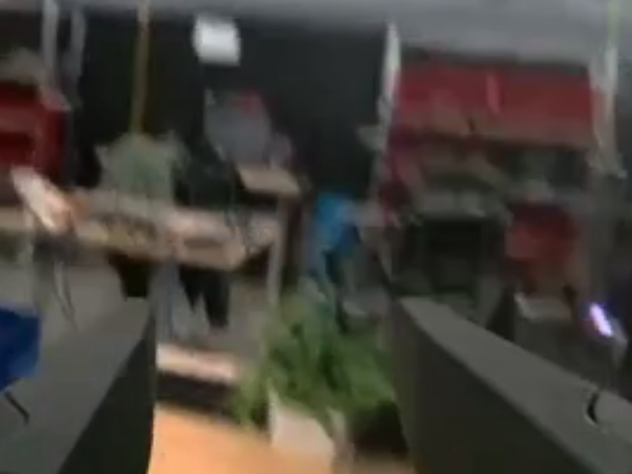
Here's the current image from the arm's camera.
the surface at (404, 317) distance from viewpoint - 10.3 cm
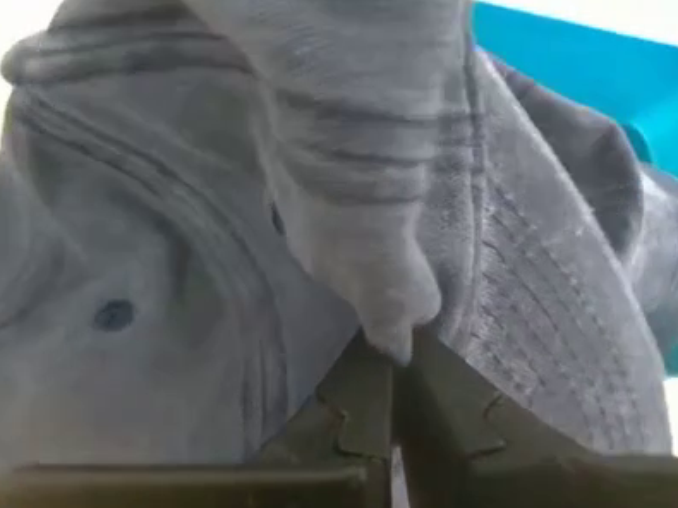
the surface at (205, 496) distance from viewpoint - 3.5 cm
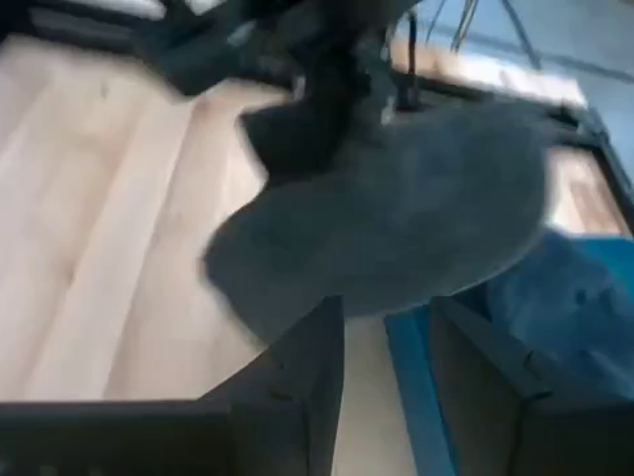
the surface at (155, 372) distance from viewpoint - 30.9 cm
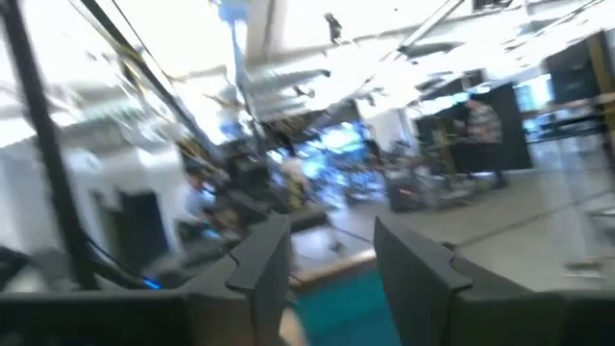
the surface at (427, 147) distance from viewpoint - 485.9 cm
